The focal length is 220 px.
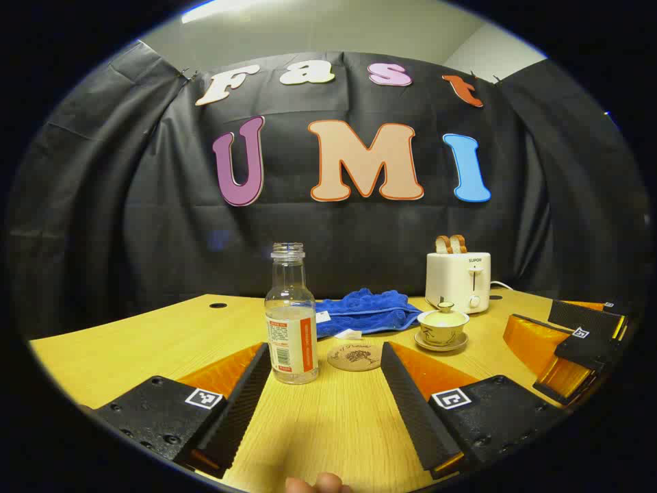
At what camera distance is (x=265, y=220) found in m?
0.687

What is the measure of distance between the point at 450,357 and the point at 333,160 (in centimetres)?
66.1

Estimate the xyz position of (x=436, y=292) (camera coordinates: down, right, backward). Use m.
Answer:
(0.139, 0.290, -0.525)

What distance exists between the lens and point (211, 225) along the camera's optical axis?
697 millimetres

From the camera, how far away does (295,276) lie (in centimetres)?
24.7

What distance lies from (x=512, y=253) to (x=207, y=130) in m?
1.305

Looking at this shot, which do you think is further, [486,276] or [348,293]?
[348,293]

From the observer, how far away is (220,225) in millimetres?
699

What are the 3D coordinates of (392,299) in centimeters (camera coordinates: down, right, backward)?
(13.5, 14.5, -46.6)

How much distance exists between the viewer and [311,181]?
66.6 centimetres

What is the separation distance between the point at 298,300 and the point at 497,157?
0.910m

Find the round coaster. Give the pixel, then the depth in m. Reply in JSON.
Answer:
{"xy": [355, 356], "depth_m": 0.319}

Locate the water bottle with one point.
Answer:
[291, 322]

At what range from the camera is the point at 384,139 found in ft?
2.058

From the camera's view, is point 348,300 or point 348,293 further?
point 348,293

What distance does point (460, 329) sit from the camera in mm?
291

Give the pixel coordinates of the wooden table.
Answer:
[115,349]

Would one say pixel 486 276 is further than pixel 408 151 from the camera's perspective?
No

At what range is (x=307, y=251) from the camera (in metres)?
0.692

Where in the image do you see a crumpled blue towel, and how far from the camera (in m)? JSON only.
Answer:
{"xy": [361, 311], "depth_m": 0.450}

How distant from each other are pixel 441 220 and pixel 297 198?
0.482 meters
